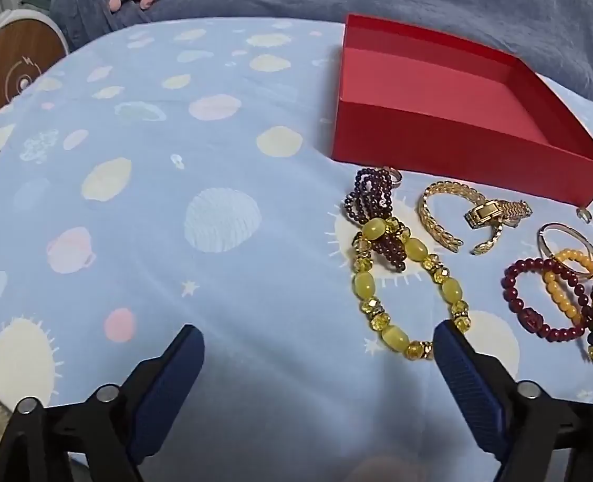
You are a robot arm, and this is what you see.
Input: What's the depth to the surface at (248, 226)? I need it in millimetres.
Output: 183 mm
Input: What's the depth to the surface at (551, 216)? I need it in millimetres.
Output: 196 mm
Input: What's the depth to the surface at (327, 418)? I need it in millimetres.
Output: 123 mm
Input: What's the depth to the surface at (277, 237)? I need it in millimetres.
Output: 179 mm
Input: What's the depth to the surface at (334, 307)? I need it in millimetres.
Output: 155 mm
